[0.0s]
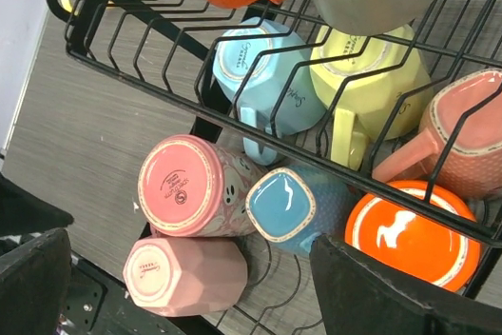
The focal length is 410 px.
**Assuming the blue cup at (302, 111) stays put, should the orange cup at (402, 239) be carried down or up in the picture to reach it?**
Up

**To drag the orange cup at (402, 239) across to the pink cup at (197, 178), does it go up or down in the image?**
Up

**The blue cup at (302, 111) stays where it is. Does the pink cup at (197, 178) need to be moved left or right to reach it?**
Right

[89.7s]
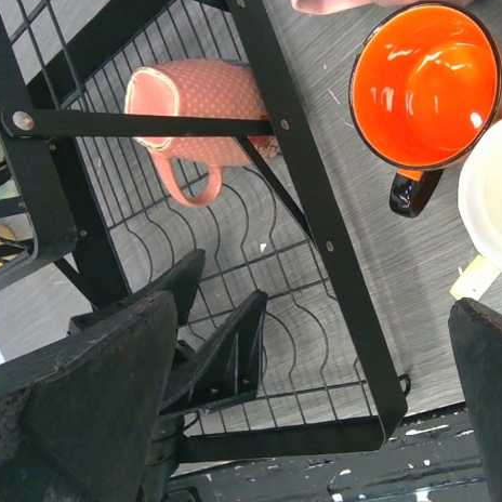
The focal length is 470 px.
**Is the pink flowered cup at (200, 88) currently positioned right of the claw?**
No

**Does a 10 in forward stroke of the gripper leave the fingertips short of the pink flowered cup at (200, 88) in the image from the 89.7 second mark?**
No

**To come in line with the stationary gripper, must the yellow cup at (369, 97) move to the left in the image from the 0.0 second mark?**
Yes

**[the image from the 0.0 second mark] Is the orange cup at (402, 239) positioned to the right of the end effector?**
Yes

